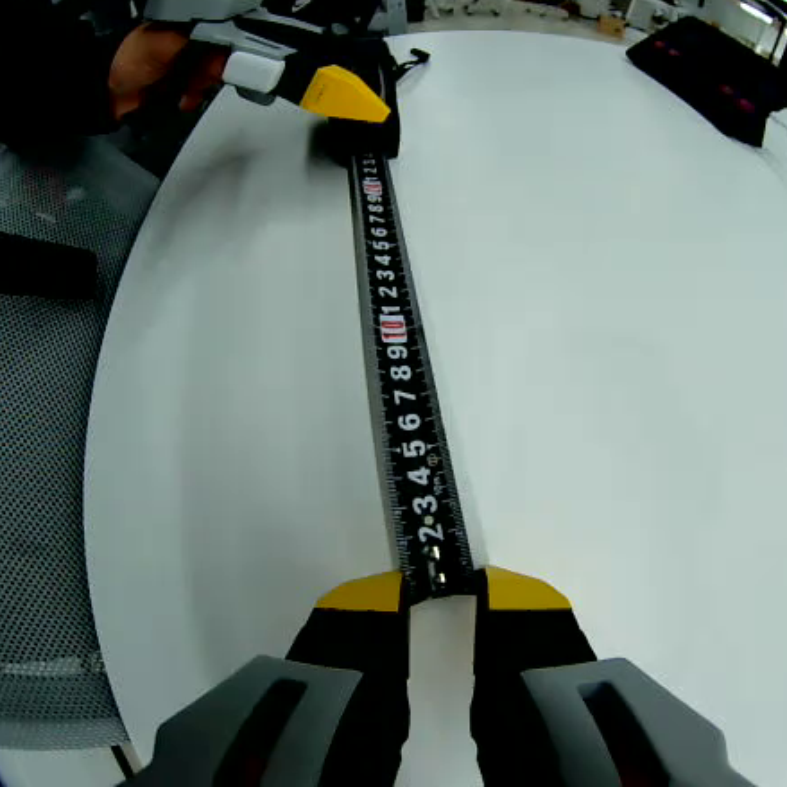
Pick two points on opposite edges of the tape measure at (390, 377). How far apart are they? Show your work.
True span ≈ 2.3 cm
Opposite edges: (369, 382), (430, 369)
Apparent span = sqrt((430 - 369)^2 + (382 - 369)^2) = 62 px
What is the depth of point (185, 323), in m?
0.174
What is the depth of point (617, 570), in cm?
12.2
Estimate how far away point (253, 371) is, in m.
0.160
